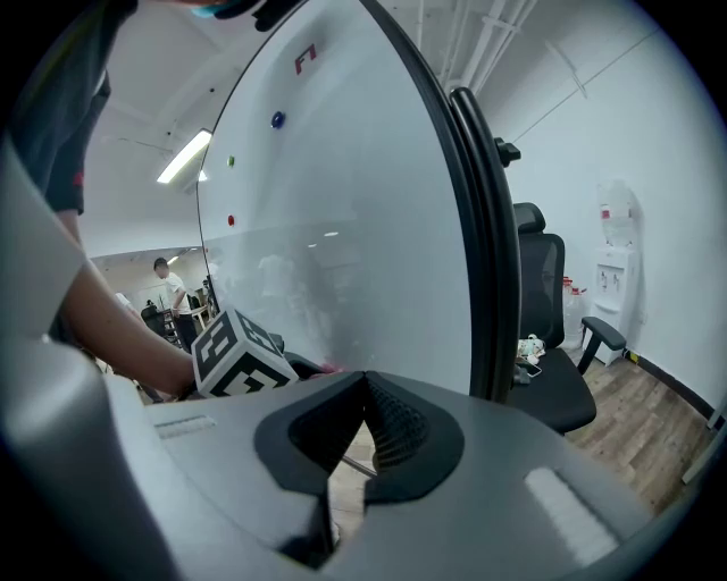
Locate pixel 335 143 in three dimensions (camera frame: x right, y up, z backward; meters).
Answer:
(-0.037, 0.171, -0.167)

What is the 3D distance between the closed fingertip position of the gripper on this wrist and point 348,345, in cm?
14.3

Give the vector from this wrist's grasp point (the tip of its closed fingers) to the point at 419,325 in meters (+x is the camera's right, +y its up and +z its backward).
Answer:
(0.063, 0.013, -0.069)

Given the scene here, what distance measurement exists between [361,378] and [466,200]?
0.151 meters

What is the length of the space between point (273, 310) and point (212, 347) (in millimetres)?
245

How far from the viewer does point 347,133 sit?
15.6 centimetres

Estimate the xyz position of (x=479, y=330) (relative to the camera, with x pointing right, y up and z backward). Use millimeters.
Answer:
(102, -40, -137)

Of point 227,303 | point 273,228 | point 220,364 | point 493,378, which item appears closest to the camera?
point 220,364

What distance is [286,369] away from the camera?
0.138 metres

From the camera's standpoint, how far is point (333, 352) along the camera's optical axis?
26.8cm

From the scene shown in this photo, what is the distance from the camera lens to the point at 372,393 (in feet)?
0.295

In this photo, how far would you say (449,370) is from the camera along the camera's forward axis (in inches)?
6.63

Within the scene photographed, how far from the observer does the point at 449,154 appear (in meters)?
0.114

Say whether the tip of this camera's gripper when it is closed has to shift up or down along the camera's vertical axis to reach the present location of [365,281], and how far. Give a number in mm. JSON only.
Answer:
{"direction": "up", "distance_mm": 59}

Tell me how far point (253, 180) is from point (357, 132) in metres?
0.258

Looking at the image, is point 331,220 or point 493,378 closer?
point 493,378

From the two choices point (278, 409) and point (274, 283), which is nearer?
point (278, 409)

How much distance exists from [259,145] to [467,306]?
43.6cm

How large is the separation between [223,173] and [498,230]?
2.227ft

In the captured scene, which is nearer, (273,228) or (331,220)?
(331,220)

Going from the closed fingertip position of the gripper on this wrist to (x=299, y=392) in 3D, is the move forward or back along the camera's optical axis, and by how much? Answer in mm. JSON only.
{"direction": "back", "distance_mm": 34}

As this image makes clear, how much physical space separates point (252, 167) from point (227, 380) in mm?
384

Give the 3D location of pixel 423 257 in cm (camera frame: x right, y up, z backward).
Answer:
(5.2, 2.8, -15.5)

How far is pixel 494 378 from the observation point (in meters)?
0.135

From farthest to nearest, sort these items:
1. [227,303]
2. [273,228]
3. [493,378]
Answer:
[227,303]
[273,228]
[493,378]

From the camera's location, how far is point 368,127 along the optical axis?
143 millimetres

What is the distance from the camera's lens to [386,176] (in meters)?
0.151
